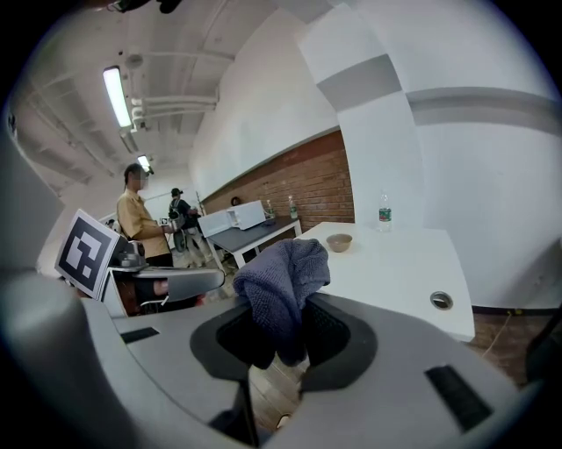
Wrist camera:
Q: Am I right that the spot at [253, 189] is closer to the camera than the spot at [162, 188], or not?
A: yes
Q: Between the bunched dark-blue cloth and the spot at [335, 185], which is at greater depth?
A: the spot at [335, 185]
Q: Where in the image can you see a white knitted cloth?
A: can't see any white knitted cloth
